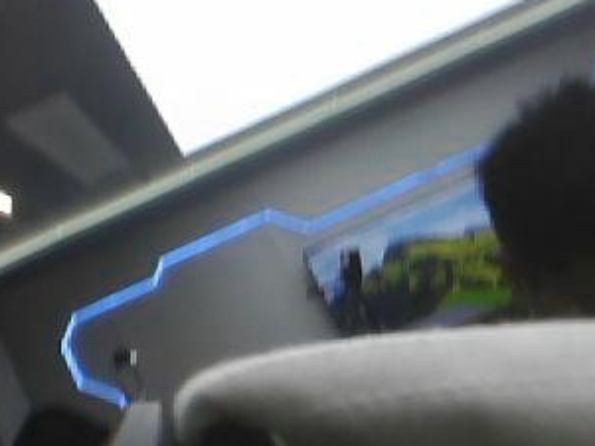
the spot at (560, 261) depth estimate: 81.7 centimeters
the spot at (534, 267) camera range: 83.7 centimeters
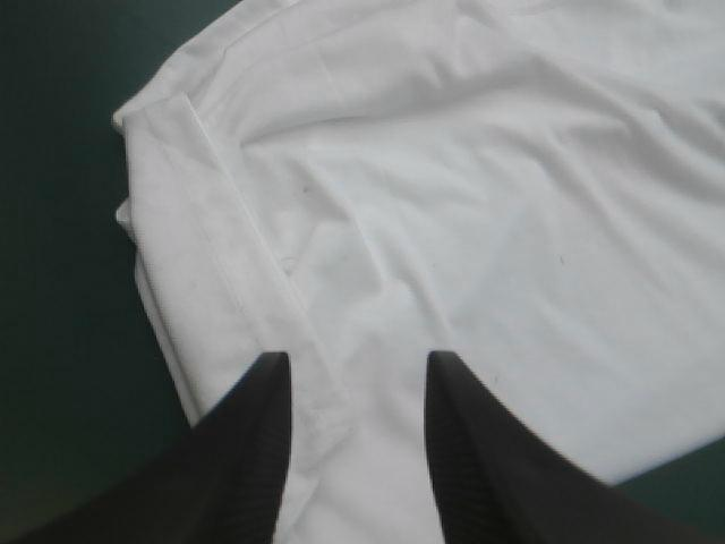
the spot at (543, 82) depth estimate: 33.1 centimeters
the spot at (79, 139) camera range: 29.4 centimeters
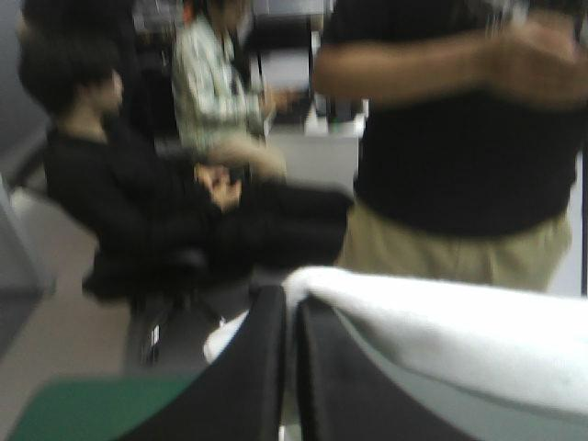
the spot at (390, 248) depth estimate: 78.1 centimeters
the spot at (28, 277) camera range: 211.0 centimeters
